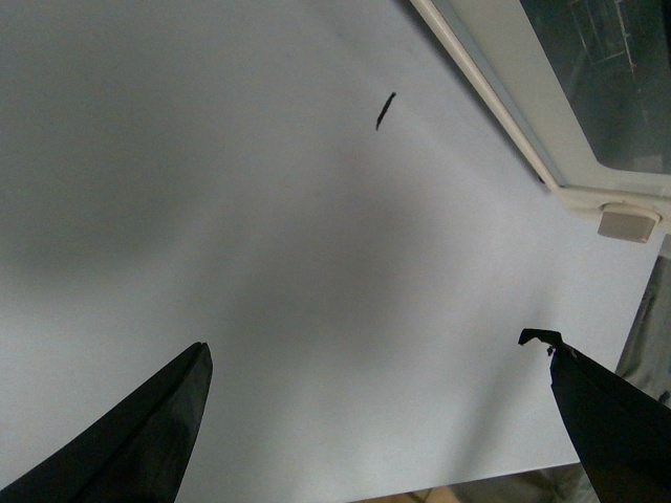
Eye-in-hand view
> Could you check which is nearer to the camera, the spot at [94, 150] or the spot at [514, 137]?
the spot at [94, 150]
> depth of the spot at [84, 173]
137 mm
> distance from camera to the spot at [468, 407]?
332 mm
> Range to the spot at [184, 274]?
161 mm
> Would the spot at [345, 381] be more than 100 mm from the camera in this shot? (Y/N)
Y
